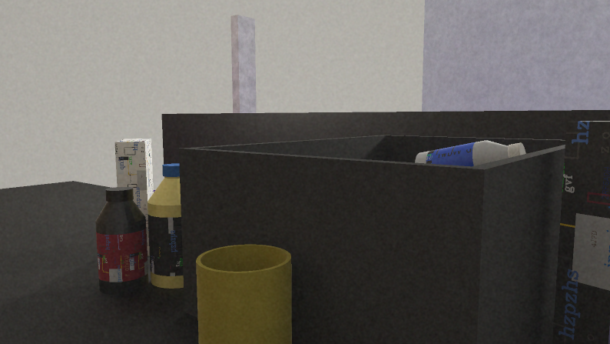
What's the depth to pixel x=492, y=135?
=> That's 999 millimeters.
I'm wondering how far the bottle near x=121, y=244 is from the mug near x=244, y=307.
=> It comes to 268 millimeters.
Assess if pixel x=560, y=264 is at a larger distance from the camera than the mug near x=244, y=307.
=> Yes
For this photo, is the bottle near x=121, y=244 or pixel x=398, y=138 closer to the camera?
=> The bottle near x=121, y=244 is closest.
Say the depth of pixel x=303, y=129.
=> Estimated at 1320 millimeters.
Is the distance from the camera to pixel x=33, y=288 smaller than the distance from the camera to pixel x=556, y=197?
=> No
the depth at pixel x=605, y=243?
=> Somewhere near 356 millimeters.
